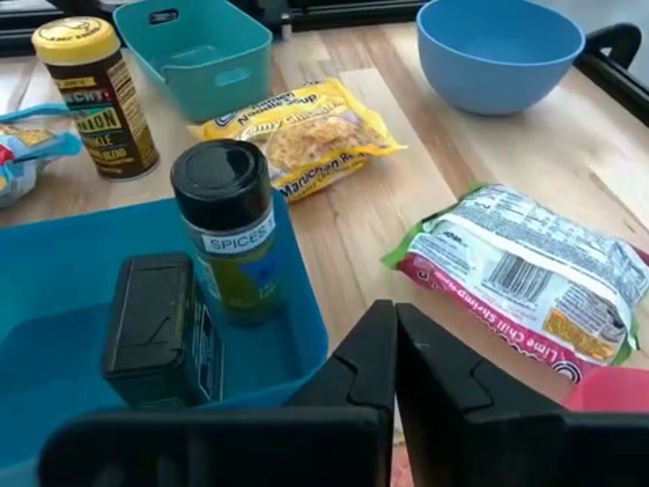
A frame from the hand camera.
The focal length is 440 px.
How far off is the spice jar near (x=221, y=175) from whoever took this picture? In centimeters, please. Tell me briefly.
19.9 cm.
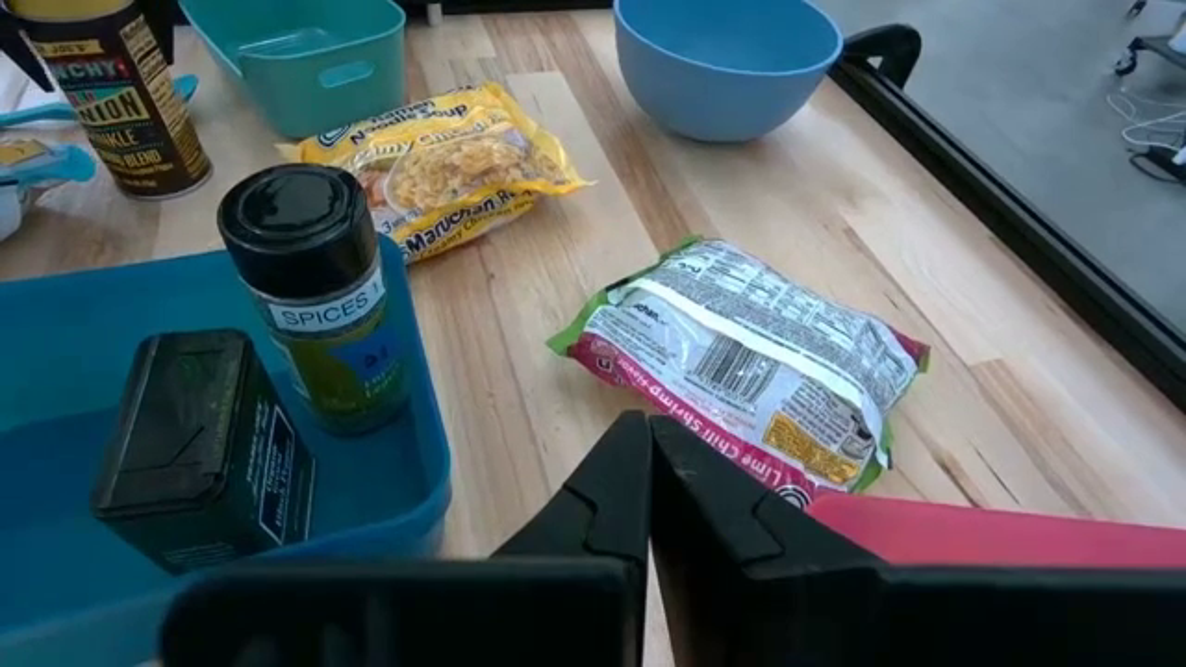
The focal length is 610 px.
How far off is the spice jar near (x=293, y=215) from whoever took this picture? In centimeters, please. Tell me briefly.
18.5 cm.
